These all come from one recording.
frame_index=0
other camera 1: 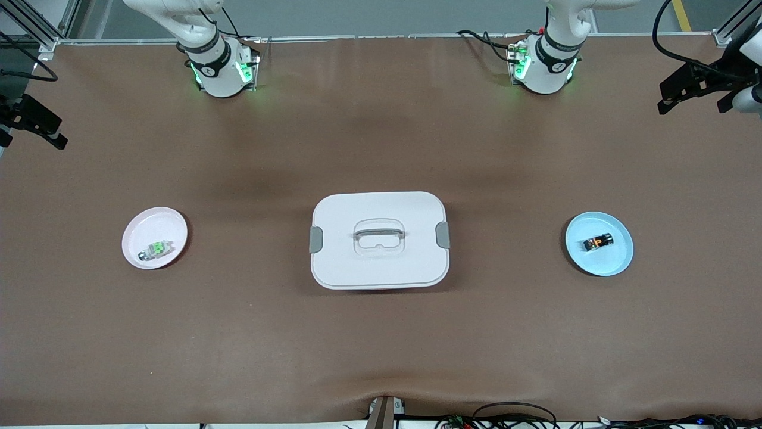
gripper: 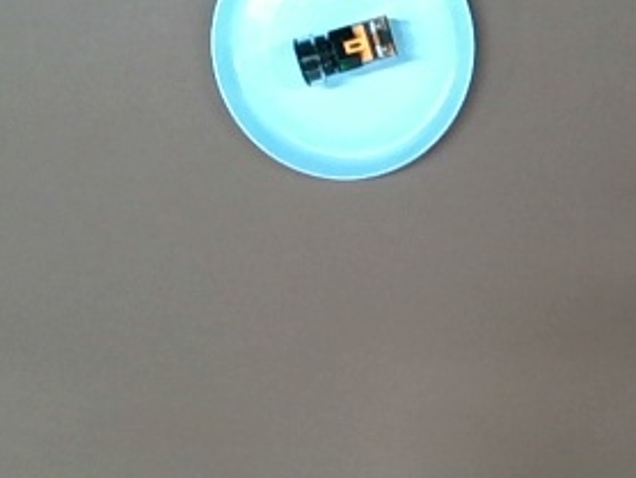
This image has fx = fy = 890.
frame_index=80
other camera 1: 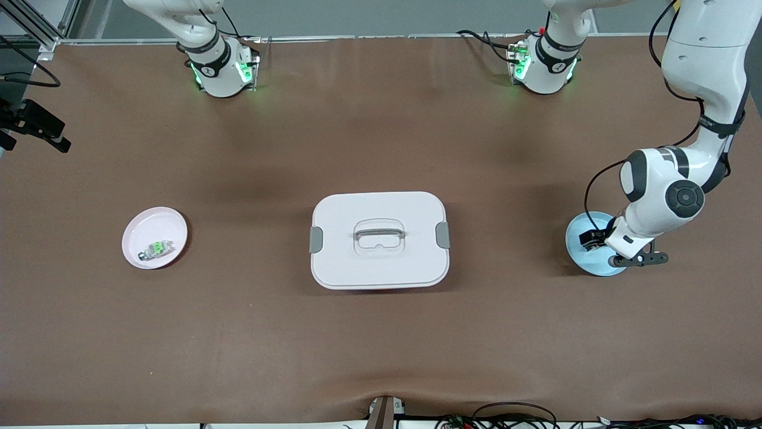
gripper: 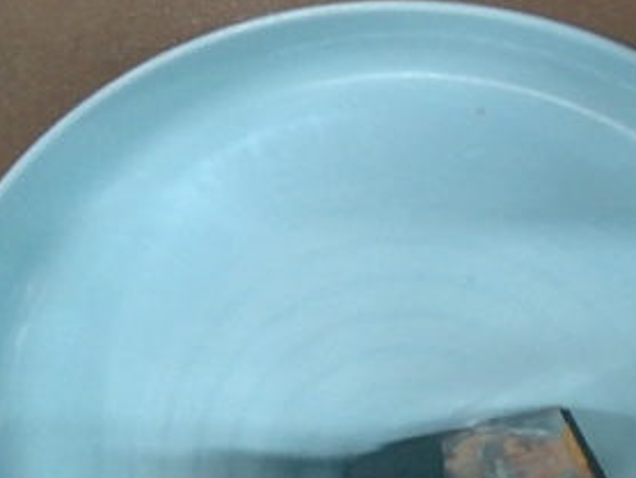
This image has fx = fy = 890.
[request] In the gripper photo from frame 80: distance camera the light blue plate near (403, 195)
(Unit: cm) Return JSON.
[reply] {"estimate_cm": 15.7}
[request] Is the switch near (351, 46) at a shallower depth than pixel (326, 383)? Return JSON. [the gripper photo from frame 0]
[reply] {"estimate": true}
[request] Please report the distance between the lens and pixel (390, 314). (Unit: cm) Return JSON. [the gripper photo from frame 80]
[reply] {"estimate_cm": 16.3}
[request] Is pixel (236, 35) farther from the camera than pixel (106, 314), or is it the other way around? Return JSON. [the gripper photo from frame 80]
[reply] {"estimate": "pixel (106, 314)"}
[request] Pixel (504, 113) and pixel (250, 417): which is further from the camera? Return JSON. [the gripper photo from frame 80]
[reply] {"estimate": "pixel (250, 417)"}
